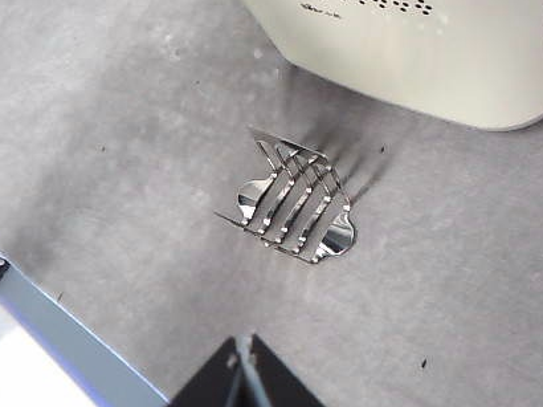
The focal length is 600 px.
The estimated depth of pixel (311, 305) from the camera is 451 mm.
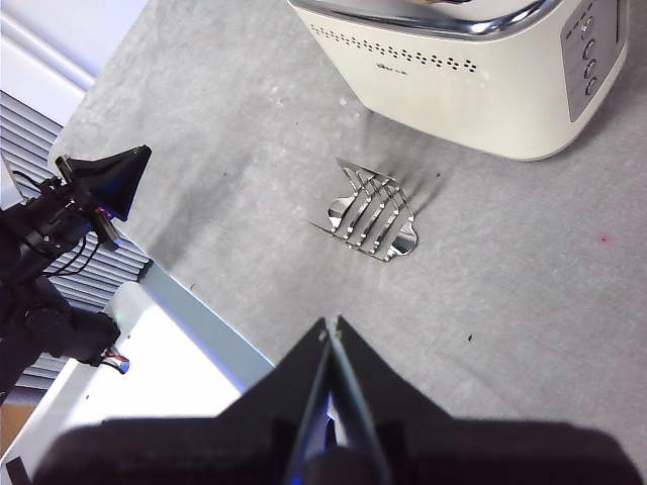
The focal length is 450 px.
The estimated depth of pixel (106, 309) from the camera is 648 mm.
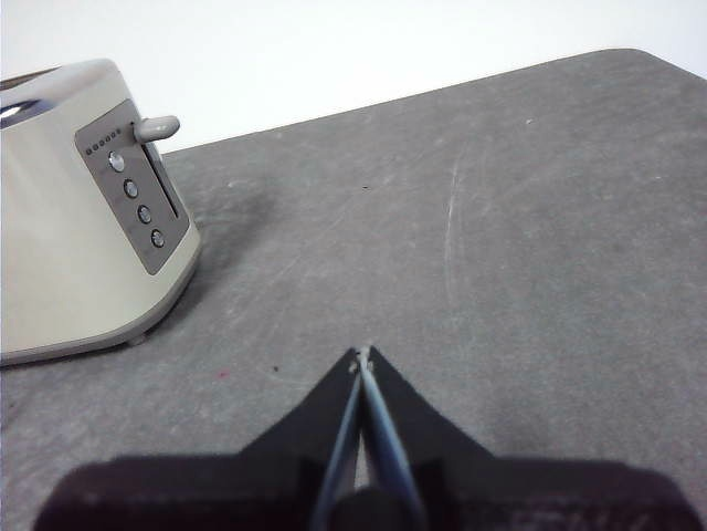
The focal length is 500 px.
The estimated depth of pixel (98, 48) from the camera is 717 mm.
